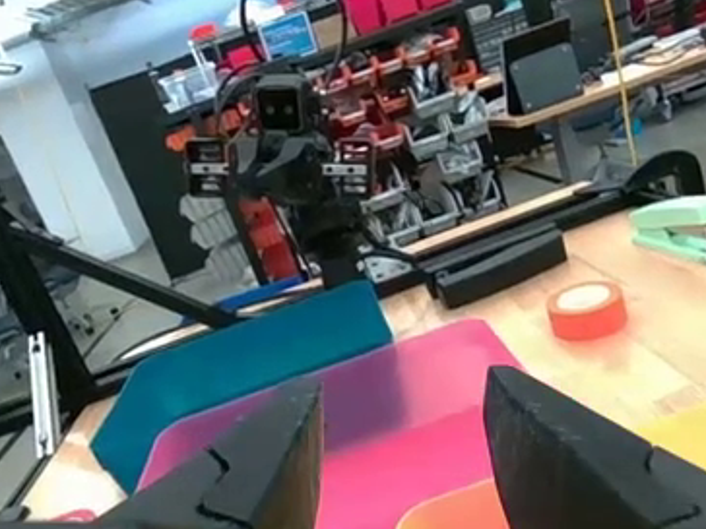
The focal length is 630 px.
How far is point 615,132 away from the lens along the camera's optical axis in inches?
135.61

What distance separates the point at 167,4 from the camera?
4763mm

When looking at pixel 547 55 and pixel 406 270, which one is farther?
pixel 547 55

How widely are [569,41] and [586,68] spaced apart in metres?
0.293

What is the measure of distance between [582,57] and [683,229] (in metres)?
2.250

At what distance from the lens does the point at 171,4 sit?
476.6 centimetres

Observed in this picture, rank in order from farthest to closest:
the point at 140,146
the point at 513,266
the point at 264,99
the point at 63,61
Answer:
the point at 63,61 > the point at 140,146 > the point at 513,266 > the point at 264,99

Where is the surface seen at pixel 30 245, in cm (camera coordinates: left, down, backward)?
(37.3, -2.2, -71.9)

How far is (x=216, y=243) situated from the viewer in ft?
9.791

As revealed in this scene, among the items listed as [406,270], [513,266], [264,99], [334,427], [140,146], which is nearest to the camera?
[334,427]

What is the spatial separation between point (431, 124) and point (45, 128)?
360.6 cm

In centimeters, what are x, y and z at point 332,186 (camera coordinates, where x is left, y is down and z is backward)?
(2.0, -7.3, -59.7)

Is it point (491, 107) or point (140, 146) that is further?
point (140, 146)

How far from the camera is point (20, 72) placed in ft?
15.425

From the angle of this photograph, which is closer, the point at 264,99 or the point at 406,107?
the point at 264,99

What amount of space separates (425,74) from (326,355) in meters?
1.910

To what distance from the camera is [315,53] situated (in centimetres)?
234.0

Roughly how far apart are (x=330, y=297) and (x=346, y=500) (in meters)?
0.253

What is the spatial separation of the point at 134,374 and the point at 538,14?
396.9 centimetres

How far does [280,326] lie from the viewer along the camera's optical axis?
638mm

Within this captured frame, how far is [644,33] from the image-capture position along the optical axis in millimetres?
2868

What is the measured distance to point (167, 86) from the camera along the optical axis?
3.007 m

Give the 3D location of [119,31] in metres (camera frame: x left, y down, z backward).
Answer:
(1.763, -1.751, -4.752)
